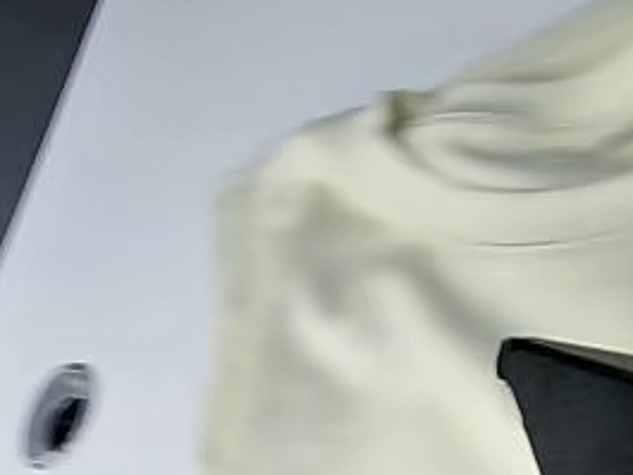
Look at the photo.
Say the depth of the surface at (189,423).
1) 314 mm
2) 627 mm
1
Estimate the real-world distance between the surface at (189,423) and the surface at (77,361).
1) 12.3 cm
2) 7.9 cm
1
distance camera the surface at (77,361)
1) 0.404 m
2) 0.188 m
1
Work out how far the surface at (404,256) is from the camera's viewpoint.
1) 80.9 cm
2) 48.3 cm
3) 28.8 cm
3
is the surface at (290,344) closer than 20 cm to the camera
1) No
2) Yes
1
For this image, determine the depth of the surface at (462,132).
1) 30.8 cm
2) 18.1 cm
1
